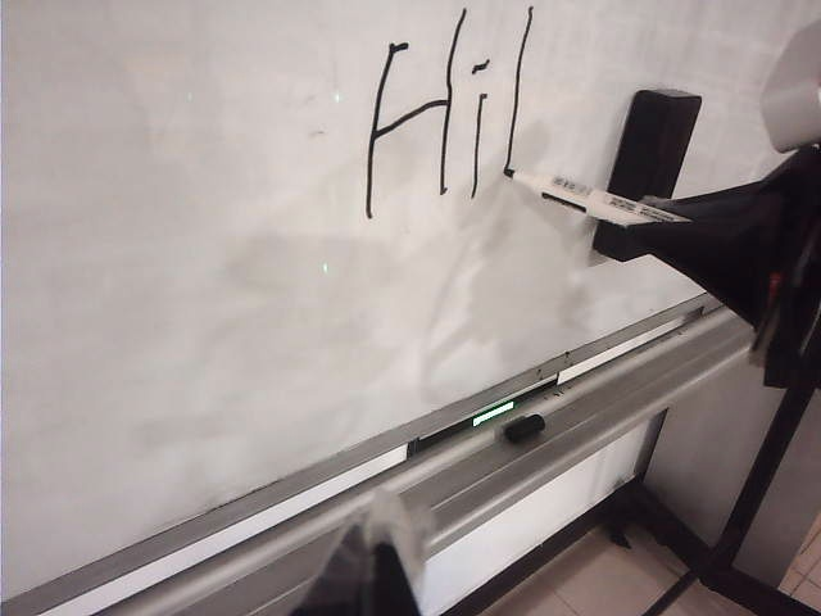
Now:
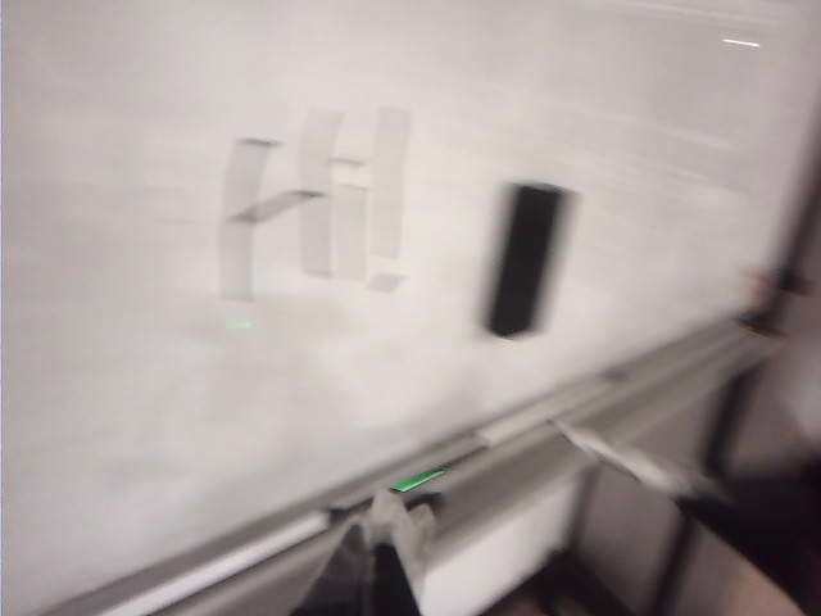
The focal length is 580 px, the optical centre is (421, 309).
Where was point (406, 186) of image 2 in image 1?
[528, 92]
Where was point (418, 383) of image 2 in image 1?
[526, 304]
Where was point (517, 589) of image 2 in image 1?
[581, 517]
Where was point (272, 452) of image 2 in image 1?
[393, 370]
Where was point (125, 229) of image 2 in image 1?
[270, 139]
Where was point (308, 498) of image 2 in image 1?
[423, 416]
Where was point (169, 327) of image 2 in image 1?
[308, 243]
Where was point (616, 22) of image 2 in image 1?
out of view
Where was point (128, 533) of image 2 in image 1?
[270, 443]
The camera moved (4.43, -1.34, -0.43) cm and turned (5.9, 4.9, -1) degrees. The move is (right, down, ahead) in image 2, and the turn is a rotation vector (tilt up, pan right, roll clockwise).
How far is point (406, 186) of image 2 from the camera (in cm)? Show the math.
Same point in image 1: (528, 92)
Lens distortion: small
Without the rotation = (528, 92) rotated by (-5.9, -4.9, 1) degrees = (478, 161)
Shift in x = 478 - 406 = 72 px
Pixels from centre = 478 - 421 = 57 px
Depth = (focal length * move right - pixels from centre * move ahead) / shift = (580 * 4.43 - 57 * (-0.43)) / 72 = (2569.4 - (-24.51)) / 72 = 2593.91 / 72 = 36.0 cm
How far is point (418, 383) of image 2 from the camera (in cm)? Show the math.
Same point in image 1: (526, 304)
Lens distortion: small
Without the rotation = (526, 304) rotated by (-5.9, -4.9, 1) degrees = (475, 365)
Shift in x = 475 - 418 = 57 px
Pixels from centre = 475 - 421 = 54 px
Depth = (focal length * move right - pixels from centre * move ahead) / shift = (580 * 4.43 - 54 * (-0.43)) / 57 = (2569.4 - (-23.22)) / 57 = 2592.62 / 57 = 45.5 cm
